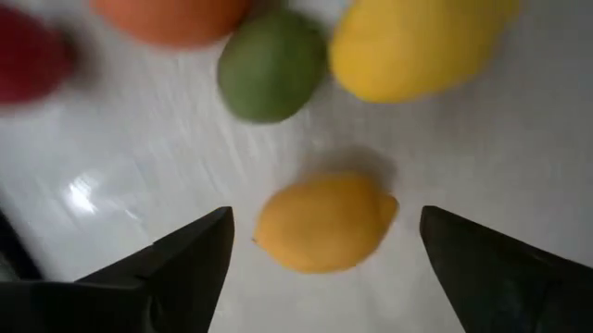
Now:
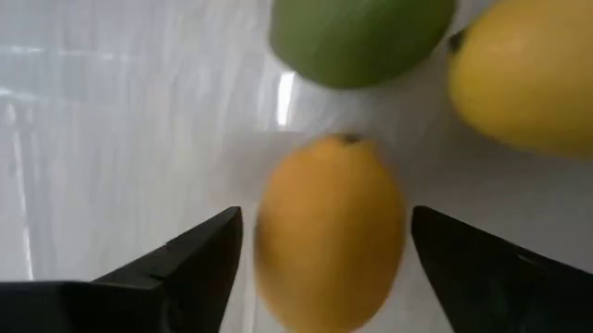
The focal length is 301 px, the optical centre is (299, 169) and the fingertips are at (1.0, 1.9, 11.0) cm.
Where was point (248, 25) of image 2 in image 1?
[219, 107]
